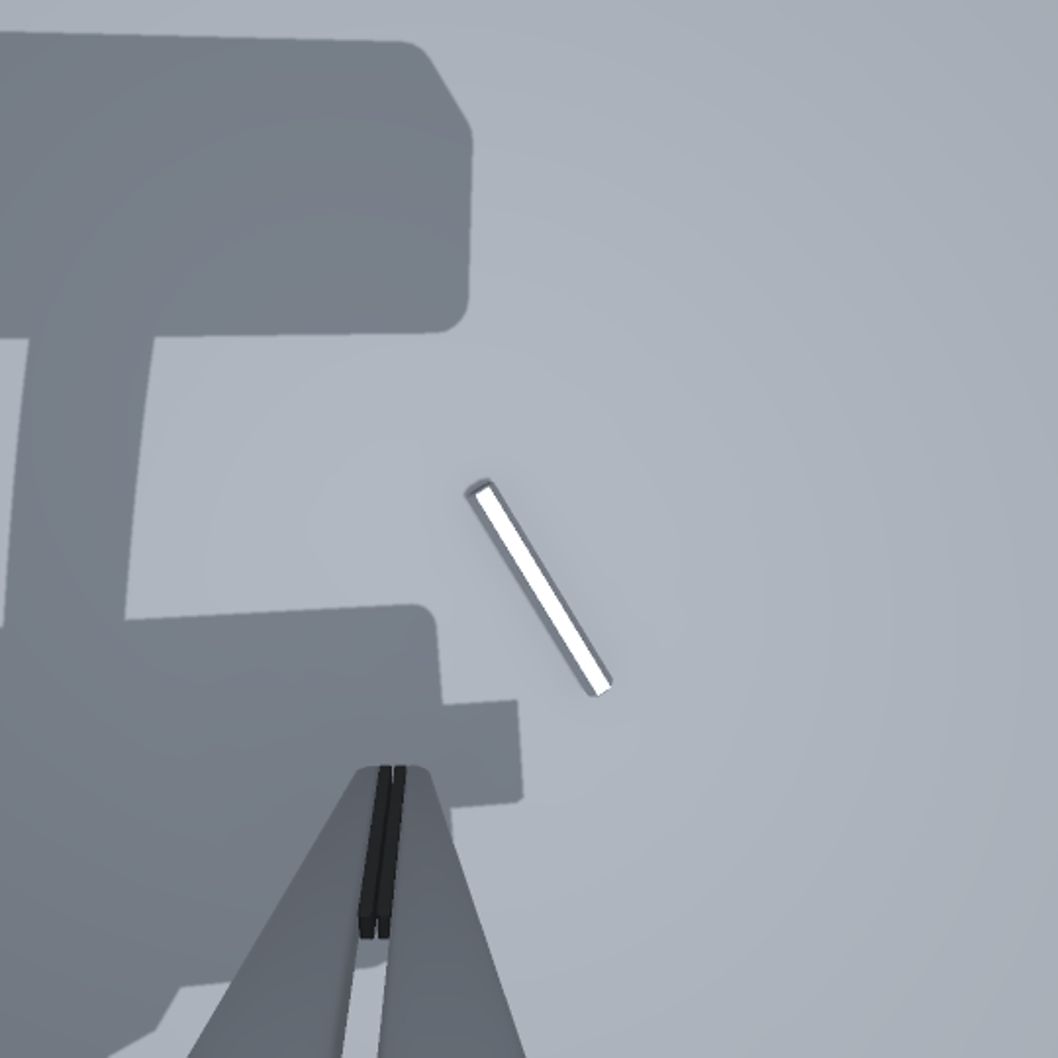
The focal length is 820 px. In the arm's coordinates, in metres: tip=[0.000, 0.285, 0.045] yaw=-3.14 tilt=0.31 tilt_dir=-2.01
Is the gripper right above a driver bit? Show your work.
Driver bit: at (539, 588)
Spot straight below the gripper: (386, 712)
Error right in the image ≈ 0.025 m
Error up in the image ≈ 0.021 m
Image right, in the arm's axes = (cos(yaw), sin(yaw)) = (cos(-3.14), sin(-3.14)) = (-1.000, -0.002)
Image up, in the arm's axes = (-sin(yaw), cos(yaw)) = (0.002, -1.000)
Move = error right × image right + error up × image up = 0.025 × (-1.000, -0.002) + 0.021 × (0.002, -1.000) = (-0.025, -0.021) m
Target = tip + move = (0.000, 0.285) + (-0.025, -0.021) = (-0.025, 0.264) m
Length of the move = √((-0.025)² + (-0.021)²) = 0.033 m
Lined up (within 0.02 m)? 0.033 ≥ 0.02, so no
